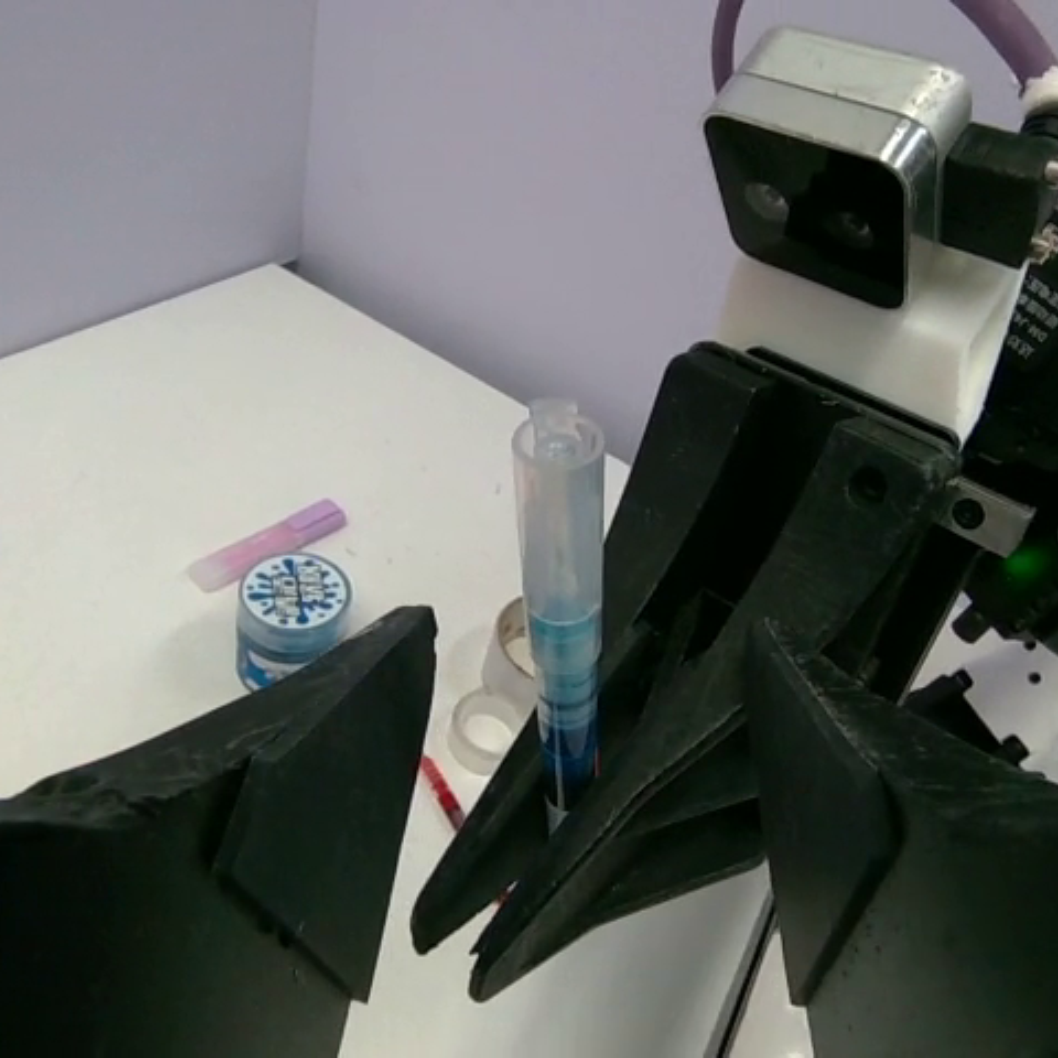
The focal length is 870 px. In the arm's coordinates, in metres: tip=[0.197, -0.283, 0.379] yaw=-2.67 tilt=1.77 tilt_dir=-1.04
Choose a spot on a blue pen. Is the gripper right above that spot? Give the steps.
Blue pen: pixel (558, 446)
Spot straight below the gripper: (546, 728)
Offset right in the image ≈ -0.016 m
Offset up in the image ≈ -0.016 m (measured parallel to the ground, though from here the point appears above the landing spot)
Image right, in the arm's axes = (cos(yaw), sin(yaw)) = (cos(-2.67), sin(-2.67)) = (-0.891, -0.454)
Image up, in the arm's axes = (-sin(yaw), cos(yaw)) = (0.454, -0.891)
Move = offset right × image right + offset up × image up = -0.016 × (-0.891, -0.454) + (-0.016) × (0.454, -0.891) = (0.007, 0.022) m
New position = tip + move = (0.197, -0.283) + (0.007, 0.022) = (0.204, -0.261) m
Distance to move = √(0.007² + 0.022²) = 0.023 m
Lined up (within 0.02 m)? 0.023 ≥ 0.02, so no
